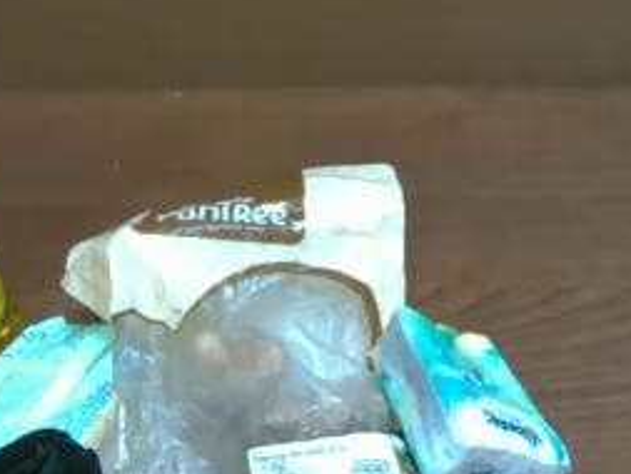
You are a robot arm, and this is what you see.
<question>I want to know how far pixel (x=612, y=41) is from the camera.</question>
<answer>About 57.4 cm.</answer>
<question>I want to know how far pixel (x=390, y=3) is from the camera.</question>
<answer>About 61.0 cm.</answer>
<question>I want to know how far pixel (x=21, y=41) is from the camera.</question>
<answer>About 72.4 cm.</answer>
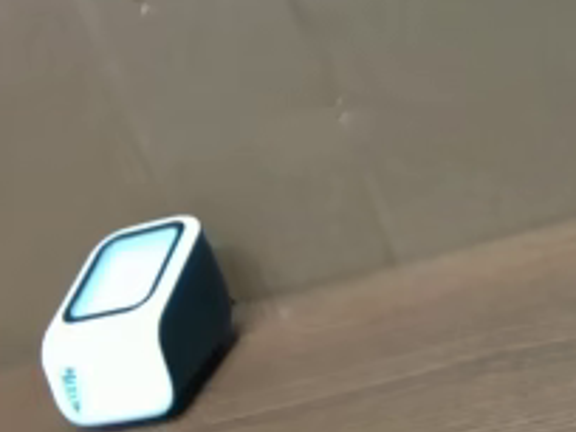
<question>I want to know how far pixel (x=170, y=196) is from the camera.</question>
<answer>About 68.9 cm.</answer>
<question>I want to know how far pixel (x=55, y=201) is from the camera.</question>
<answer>About 72.0 cm.</answer>
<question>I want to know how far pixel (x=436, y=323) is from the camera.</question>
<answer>About 55.4 cm.</answer>
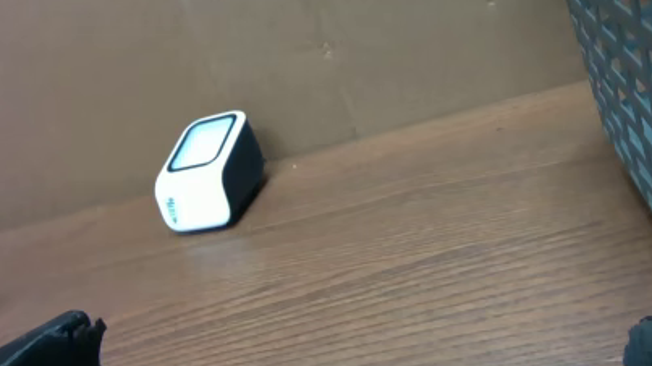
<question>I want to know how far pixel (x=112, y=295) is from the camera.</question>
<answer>About 55.2 cm.</answer>
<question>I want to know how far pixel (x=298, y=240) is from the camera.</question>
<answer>About 50.8 cm.</answer>
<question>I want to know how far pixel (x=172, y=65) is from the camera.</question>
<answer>About 66.9 cm.</answer>
